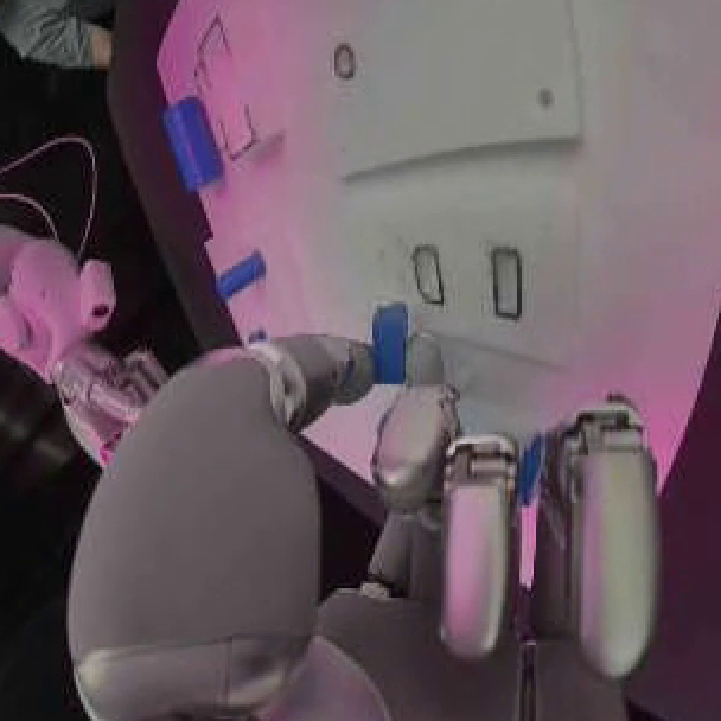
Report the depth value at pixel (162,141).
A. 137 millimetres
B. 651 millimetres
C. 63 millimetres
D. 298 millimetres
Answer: D
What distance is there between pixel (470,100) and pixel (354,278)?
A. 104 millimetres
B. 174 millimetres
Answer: A
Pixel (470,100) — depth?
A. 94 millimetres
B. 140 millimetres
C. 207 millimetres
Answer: A
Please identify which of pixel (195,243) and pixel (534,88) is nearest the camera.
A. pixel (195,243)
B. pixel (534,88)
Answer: B
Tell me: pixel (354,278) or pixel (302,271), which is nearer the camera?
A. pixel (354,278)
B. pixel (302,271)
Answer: A
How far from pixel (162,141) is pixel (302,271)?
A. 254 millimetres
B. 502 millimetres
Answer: A
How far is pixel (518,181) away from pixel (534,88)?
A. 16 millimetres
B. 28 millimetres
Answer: B
